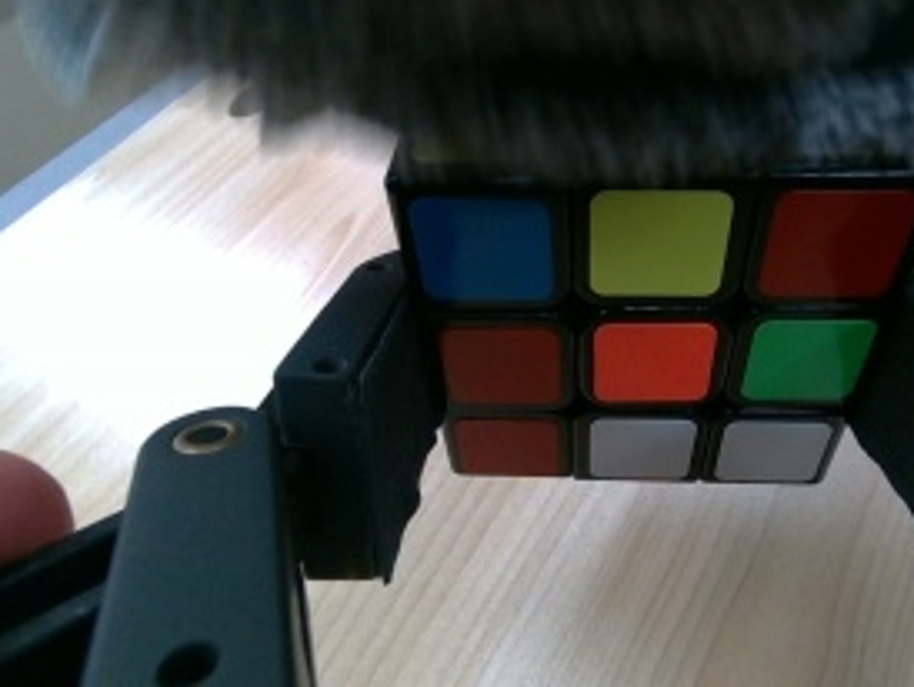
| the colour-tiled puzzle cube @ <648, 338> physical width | 5.8 cm |
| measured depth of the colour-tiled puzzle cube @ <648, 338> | 9.4 cm |
